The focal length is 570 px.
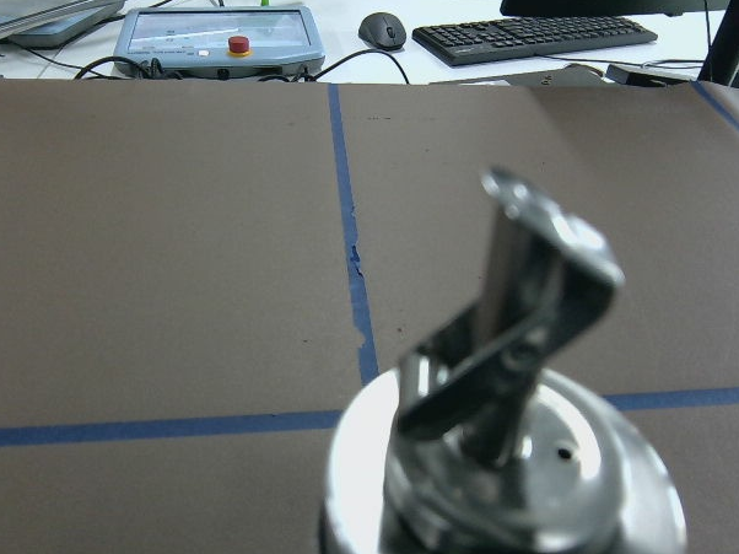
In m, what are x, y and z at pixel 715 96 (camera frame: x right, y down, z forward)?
(0.378, -0.198, 0.621)

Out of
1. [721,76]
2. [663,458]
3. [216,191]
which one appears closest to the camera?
[663,458]

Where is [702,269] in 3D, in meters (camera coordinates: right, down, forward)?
(0.230, -0.005, 0.394)

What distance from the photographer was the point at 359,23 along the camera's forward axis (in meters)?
1.017

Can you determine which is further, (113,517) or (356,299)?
(356,299)

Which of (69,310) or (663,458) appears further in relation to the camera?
(69,310)

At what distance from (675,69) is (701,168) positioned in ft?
1.849

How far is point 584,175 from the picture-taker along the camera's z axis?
1.568 ft

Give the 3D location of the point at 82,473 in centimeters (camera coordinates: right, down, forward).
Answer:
(-12.8, 8.8, 25.3)

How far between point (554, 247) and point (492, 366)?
0.036 meters

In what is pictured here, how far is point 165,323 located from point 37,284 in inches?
3.44

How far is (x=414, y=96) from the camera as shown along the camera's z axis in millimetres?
569

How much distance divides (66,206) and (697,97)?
2.050 ft

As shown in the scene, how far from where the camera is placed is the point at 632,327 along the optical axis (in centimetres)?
34.7

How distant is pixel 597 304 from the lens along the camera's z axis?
0.138 metres

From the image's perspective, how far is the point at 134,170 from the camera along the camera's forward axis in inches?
17.17

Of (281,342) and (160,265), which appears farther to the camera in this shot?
(160,265)

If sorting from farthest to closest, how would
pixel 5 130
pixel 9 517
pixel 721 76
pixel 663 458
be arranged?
1. pixel 721 76
2. pixel 5 130
3. pixel 663 458
4. pixel 9 517

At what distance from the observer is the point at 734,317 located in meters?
0.360

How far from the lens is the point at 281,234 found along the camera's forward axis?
390 mm

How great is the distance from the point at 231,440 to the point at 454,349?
147mm

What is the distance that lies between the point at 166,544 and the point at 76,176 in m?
0.301

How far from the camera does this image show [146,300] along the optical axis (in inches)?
13.17
